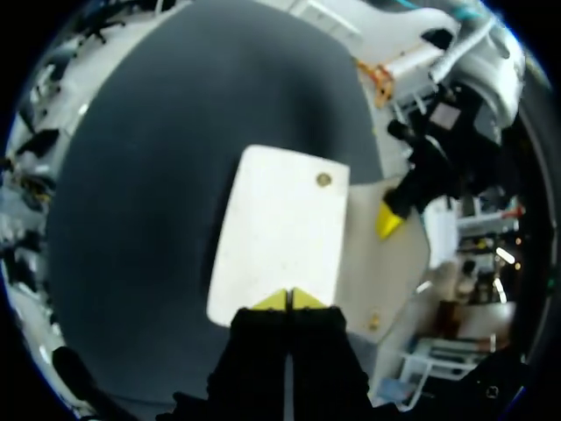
Find the depth of the surface at (340, 293).
Approx. 21.8 cm
How far back from the lens is the surface at (415, 189)?
Approx. 15.0 cm
Say which is more distant from the camera: the surface at (429, 160) or the surface at (308, 96).
The surface at (308, 96)
how far away is the surface at (150, 235) from the camera in this shot
Approx. 17.6 cm
